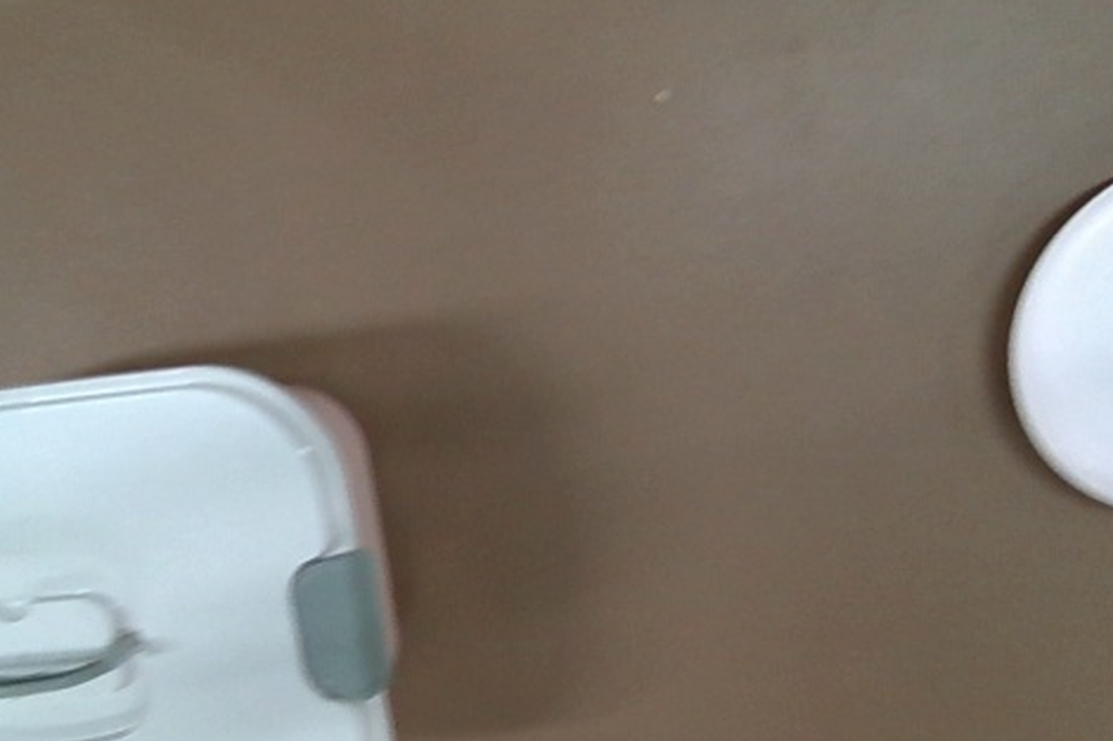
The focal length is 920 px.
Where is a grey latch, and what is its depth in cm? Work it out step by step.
Pixel: (337, 590)
Edges: (329, 558), (355, 700)
Size in pixels = √((355 − 329)² + (700 − 558)²) = 144 px
True size ≈ 6.5 cm
Depth = focal length × true size ÷ size in pixels = 920 × 6.5 ÷ 144 = 41.5 cm
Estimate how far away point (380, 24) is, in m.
0.489
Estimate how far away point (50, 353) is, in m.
0.552
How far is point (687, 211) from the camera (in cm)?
49.0
